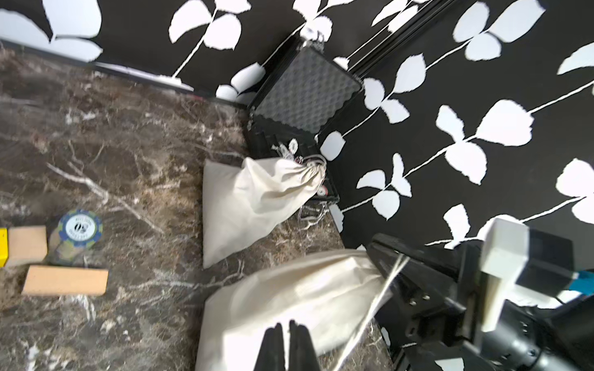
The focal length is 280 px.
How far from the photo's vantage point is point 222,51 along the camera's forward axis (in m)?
0.579

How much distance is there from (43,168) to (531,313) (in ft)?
1.818

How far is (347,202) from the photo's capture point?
2.966 ft

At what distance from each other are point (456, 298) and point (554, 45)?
66.6 cm

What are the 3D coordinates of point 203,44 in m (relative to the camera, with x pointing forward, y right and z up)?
(0.542, -0.188, 0.265)

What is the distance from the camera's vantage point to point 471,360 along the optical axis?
722 millimetres

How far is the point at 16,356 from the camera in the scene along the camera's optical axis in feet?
0.843

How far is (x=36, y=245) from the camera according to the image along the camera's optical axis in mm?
278

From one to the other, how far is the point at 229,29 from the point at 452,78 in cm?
56.4

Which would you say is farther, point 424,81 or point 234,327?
point 424,81

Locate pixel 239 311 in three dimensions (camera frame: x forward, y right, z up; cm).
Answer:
(32.6, -6.9, -13.9)

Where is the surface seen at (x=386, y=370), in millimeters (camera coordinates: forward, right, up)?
(704, 221, -431)

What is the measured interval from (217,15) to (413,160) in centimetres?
59.5

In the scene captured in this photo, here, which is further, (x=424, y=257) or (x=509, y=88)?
(x=509, y=88)

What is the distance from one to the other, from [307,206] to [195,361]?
0.451 m

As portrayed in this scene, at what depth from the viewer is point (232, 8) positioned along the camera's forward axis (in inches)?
19.67

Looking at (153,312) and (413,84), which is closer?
(153,312)

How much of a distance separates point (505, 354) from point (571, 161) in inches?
22.09

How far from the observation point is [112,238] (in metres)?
0.363

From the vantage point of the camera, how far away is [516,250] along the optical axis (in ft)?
0.624

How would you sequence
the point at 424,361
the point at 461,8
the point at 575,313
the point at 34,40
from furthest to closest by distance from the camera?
the point at 424,361, the point at 461,8, the point at 34,40, the point at 575,313

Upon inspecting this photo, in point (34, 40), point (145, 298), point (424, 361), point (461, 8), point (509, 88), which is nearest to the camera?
point (145, 298)

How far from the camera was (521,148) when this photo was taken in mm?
649
